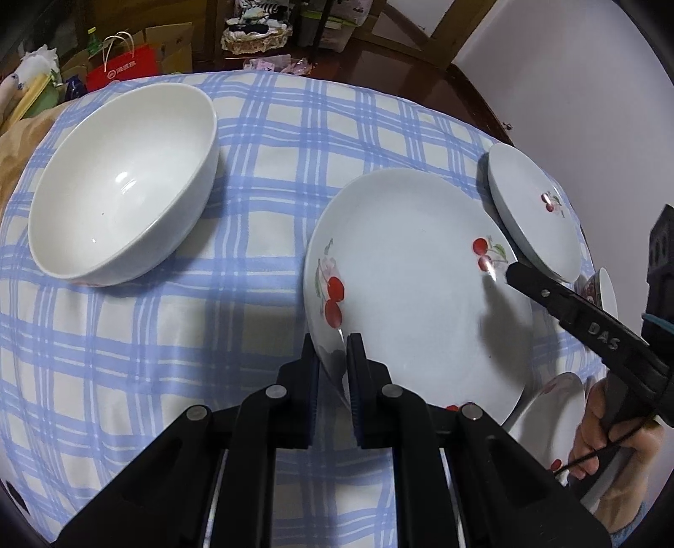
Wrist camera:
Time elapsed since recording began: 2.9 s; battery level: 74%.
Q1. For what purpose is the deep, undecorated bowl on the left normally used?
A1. Holding or serving food

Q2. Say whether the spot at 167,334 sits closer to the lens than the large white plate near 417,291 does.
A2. yep

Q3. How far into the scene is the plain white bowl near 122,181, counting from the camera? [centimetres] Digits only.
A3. 12.9

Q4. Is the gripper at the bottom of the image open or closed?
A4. Slightly open

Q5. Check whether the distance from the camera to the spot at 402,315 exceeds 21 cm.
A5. nope

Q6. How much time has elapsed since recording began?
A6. The time elapsed since recording began is 2.9 s.

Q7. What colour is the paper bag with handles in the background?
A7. The paper bag with handles is red.

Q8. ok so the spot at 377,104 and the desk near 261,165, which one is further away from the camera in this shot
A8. spot at 377,104

